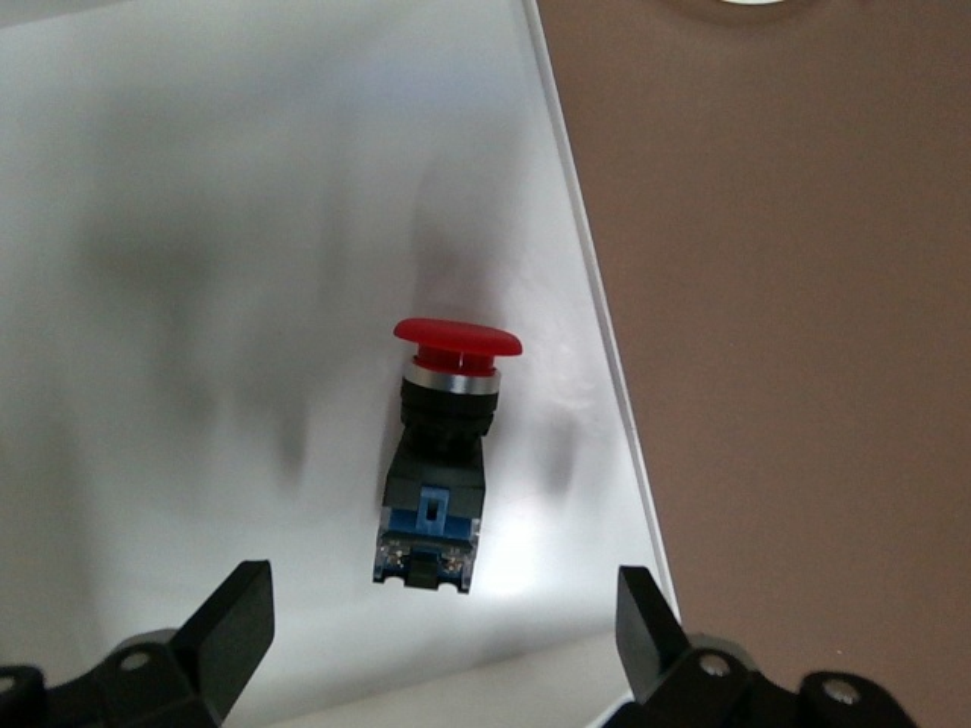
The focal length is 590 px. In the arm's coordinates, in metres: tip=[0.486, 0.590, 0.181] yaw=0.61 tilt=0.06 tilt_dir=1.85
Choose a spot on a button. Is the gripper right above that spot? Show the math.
Button: at (442, 455)
Going straight down, the gripper lands at: (452, 557)
Offset right in the picture ≈ -0.003 m
Offset up in the picture ≈ 0.031 m
Picture right, in the arm's axes = (cos(yaw), sin(yaw)) = (cos(0.61), sin(0.61)) = (0.820, 0.573)
Picture up, in the arm's axes = (-sin(yaw), cos(yaw)) = (-0.573, 0.820)
Move = offset right × picture right + offset up × picture up = -0.003 × (0.820, 0.573) + 0.031 × (-0.573, 0.820) = (-0.020, 0.024) m
New position = tip + move = (0.486, 0.590) + (-0.020, 0.024) = (0.466, 0.614) m
Distance to move = √((-0.020)² + 0.024²) = 0.031 m
Lined up (within 0.02 m)? 0.031 ≥ 0.02, so no
